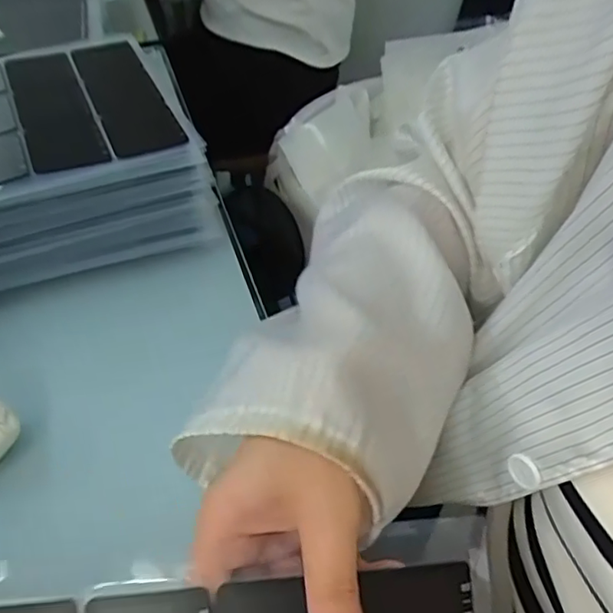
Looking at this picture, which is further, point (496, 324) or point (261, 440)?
point (496, 324)

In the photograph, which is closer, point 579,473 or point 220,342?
point 579,473

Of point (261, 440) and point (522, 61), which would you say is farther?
point (522, 61)

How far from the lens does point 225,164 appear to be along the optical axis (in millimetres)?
1130

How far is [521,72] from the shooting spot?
0.276m

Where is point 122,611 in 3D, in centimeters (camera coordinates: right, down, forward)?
(-7.3, 12.2, 21.2)

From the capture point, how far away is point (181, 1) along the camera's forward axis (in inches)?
74.55

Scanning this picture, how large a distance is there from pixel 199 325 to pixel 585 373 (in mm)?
287

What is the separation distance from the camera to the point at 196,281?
17.28 inches

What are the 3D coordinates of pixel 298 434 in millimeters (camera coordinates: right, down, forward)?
(-3, 49, 219)

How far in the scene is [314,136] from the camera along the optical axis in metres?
1.011

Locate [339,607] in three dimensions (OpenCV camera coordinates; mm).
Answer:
(13, 111, 204)

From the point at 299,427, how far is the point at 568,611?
0.178 meters

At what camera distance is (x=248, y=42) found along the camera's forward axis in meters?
1.128

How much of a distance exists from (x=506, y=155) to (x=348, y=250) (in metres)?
0.087

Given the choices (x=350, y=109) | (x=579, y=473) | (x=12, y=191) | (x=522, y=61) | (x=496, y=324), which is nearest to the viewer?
(x=579, y=473)

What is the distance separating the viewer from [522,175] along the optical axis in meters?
0.280

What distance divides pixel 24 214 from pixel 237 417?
0.707 feet

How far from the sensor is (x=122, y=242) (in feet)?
1.306

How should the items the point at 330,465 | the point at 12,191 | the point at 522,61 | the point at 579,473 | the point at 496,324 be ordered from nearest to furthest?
1. the point at 330,465
2. the point at 579,473
3. the point at 522,61
4. the point at 496,324
5. the point at 12,191

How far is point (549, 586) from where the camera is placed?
29.5 cm

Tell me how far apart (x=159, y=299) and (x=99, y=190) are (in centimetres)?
9.5

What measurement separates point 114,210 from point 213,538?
0.244 m
